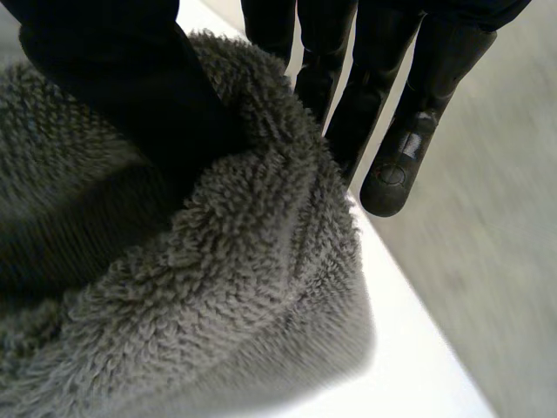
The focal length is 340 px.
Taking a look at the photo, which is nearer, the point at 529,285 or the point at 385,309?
the point at 385,309

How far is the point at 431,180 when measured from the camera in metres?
0.640

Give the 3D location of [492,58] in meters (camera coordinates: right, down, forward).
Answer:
(0.384, -0.261, 0.601)

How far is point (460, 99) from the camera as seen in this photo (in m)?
0.623

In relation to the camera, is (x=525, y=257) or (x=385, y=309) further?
(x=525, y=257)

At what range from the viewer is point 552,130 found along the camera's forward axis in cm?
54.4

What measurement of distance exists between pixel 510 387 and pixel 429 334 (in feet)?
0.512

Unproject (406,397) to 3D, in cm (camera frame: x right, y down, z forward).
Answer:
(14.3, 20.9, 37.0)

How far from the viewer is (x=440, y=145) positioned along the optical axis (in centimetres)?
63.6

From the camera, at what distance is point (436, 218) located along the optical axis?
62.9 centimetres

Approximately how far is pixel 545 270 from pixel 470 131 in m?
0.257

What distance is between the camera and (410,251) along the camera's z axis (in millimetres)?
649

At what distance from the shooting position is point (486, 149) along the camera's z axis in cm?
59.4

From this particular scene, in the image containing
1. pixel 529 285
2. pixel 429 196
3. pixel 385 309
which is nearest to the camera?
pixel 385 309

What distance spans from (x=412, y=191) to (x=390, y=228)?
3.28 inches

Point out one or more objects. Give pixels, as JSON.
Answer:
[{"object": "fluffy towel", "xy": [218, 286]}]

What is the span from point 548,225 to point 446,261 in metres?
0.161

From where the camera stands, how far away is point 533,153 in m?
0.555
